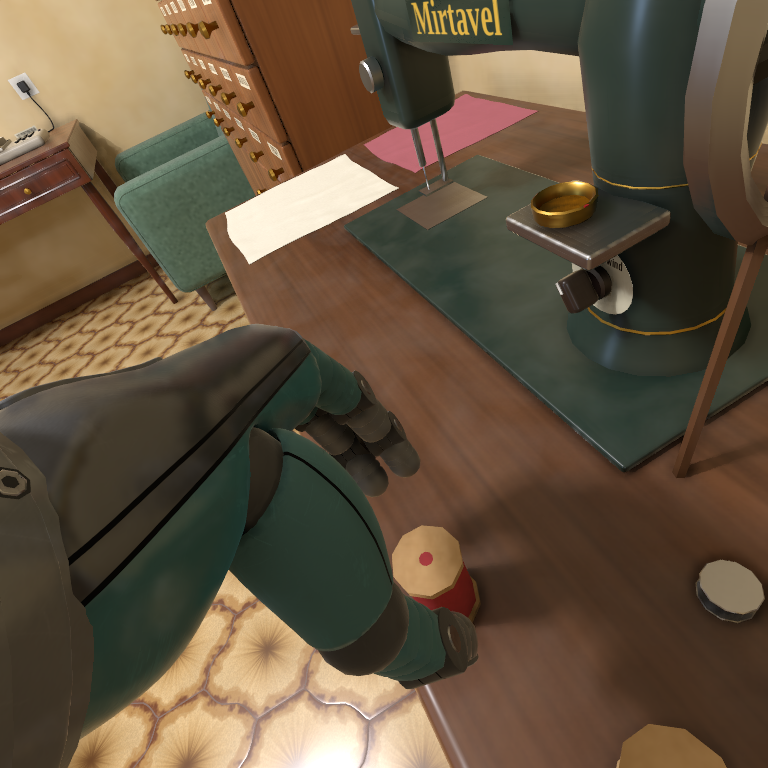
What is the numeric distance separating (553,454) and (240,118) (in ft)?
3.592

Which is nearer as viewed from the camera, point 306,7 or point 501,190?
point 501,190

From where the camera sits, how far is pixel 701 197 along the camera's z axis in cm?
14.7

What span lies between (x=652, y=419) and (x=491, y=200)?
0.292 m

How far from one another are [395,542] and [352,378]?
120 mm

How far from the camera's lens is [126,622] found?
5.6cm

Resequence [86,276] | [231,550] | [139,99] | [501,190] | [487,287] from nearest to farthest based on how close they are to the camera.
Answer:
1. [231,550]
2. [487,287]
3. [501,190]
4. [139,99]
5. [86,276]

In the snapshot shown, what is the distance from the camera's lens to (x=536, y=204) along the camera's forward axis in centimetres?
22.7

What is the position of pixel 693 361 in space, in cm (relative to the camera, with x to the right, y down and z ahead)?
(16.9, -1.2, 25.8)

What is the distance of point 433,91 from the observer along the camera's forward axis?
0.393 metres

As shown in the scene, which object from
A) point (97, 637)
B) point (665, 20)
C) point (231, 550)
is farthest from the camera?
point (665, 20)

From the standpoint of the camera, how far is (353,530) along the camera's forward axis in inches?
3.68

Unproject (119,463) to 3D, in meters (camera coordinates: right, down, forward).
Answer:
(-0.035, 0.010, 0.061)

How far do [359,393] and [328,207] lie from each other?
470mm

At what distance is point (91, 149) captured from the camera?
86.91 inches

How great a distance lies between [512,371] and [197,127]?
2.468m

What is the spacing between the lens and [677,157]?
194mm

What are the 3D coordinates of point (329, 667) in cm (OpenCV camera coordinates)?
(-11.0, 57.4, 95.3)

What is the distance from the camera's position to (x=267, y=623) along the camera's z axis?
1056mm

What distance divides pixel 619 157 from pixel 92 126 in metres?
2.804

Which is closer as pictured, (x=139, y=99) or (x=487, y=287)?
(x=487, y=287)

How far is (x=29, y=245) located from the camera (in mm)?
2431

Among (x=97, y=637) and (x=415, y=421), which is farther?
(x=415, y=421)
